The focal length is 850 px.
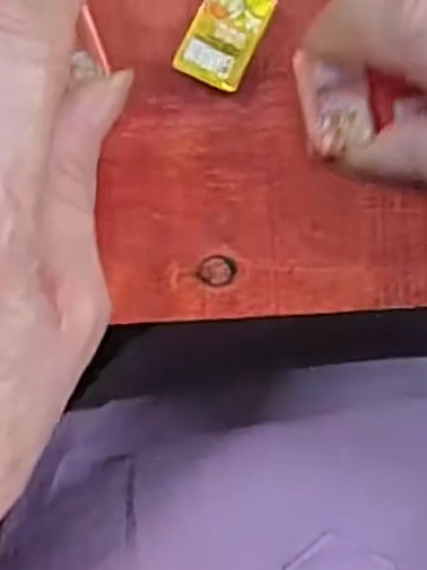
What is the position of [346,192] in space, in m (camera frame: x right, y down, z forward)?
(0.034, -0.024, 0.214)

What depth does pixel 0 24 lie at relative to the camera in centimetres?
15.9

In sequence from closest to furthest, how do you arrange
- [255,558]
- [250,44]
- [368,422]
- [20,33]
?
[20,33], [250,44], [255,558], [368,422]

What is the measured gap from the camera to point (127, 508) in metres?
0.25

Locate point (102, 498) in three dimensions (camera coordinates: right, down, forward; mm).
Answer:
(-33, 63, 259)

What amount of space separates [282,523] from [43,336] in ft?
0.37

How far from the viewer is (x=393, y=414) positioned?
277 millimetres

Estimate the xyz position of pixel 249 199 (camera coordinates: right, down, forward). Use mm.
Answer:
(9, -22, 214)

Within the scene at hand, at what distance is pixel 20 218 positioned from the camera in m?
0.15

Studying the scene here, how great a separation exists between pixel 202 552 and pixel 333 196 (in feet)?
0.34

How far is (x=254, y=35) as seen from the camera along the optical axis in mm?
197

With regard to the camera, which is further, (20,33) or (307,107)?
(307,107)

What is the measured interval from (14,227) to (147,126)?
67 mm

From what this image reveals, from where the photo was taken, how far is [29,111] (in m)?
0.15

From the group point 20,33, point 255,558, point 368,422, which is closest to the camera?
point 20,33

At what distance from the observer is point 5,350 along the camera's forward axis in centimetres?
15.8

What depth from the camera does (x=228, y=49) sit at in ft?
0.65

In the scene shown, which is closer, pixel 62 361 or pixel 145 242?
pixel 62 361

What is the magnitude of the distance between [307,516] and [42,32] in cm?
15.8

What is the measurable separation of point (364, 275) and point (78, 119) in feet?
0.27

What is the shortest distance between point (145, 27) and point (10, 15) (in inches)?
1.96

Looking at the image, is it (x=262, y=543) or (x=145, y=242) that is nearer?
(x=145, y=242)

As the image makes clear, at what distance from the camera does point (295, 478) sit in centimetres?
25.9
